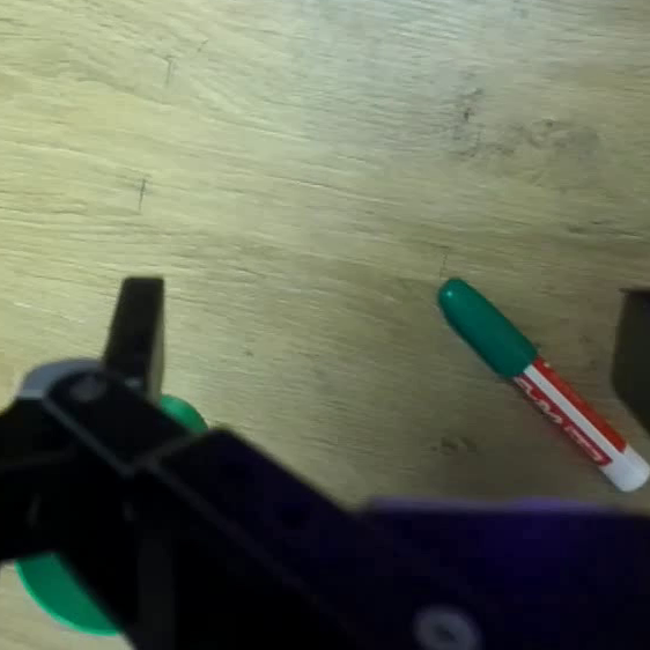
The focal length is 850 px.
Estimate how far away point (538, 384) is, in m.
0.397
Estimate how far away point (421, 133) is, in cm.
39.1
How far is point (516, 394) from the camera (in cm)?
41.1
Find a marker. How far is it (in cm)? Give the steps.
Location: (544, 385)
Edges: (442, 284), (639, 489)
Apparent size = √((639 − 442)² + (489 − 284)²) = 284 px
True size ≈ 13.2 cm
Depth = focal length × true size ÷ apparent size = 850 × 13.2 ÷ 284 = 39.5 cm
